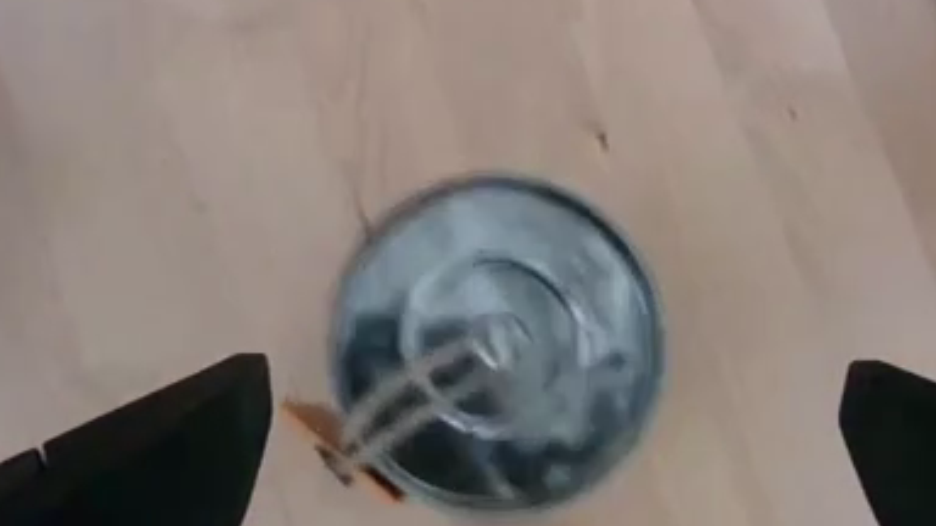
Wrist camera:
The holder @ (498, 344) sits 6.5 centimeters from the gripper's fingertips.
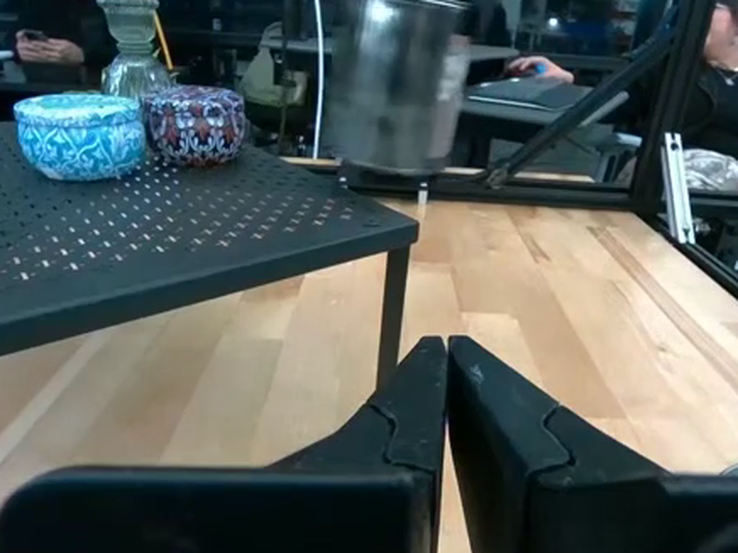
The blue cup @ (83, 131) sits 25.5 centimeters from the gripper's fingertips.
